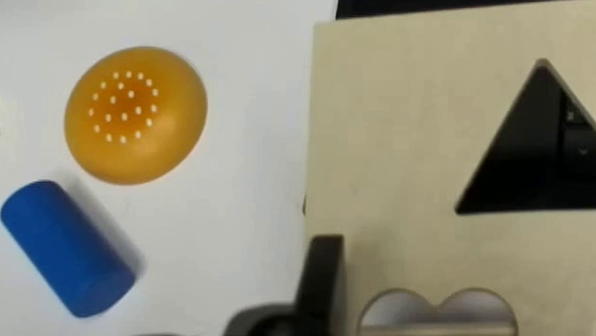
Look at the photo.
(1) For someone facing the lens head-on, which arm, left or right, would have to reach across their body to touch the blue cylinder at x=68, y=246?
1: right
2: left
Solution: 2
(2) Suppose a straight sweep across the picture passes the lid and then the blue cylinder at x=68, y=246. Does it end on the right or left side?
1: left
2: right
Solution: 1
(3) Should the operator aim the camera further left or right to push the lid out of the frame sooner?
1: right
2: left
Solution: 2
